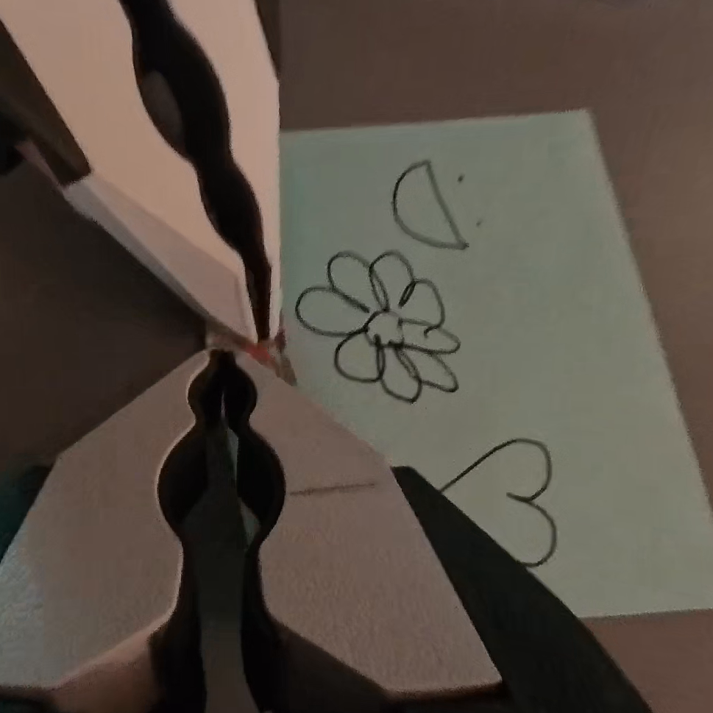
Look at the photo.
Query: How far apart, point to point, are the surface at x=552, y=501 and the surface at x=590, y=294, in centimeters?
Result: 6.4 centimeters
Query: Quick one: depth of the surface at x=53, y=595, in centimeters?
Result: 6.5 centimeters
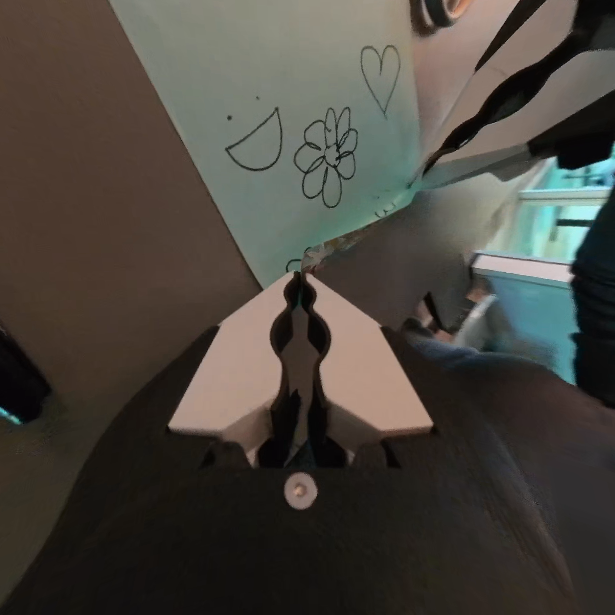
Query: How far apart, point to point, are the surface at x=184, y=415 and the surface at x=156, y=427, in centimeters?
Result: 0.6 centimeters
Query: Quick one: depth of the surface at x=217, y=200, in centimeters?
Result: 11.6 centimeters
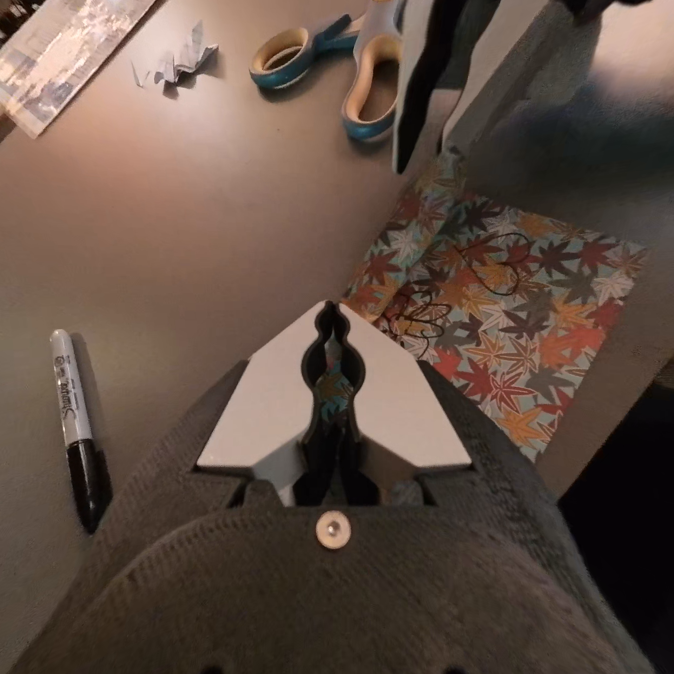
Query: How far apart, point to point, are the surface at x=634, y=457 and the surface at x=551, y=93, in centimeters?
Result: 24.2 centimeters
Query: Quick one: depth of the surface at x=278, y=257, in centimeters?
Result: 17.6 centimeters
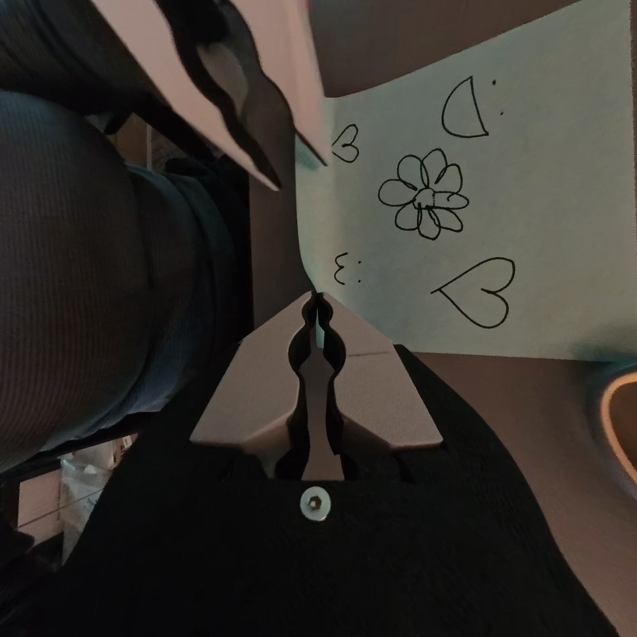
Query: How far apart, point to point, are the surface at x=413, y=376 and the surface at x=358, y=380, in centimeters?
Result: 1.7 centimeters
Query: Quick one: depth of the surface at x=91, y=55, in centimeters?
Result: 24.6 centimeters
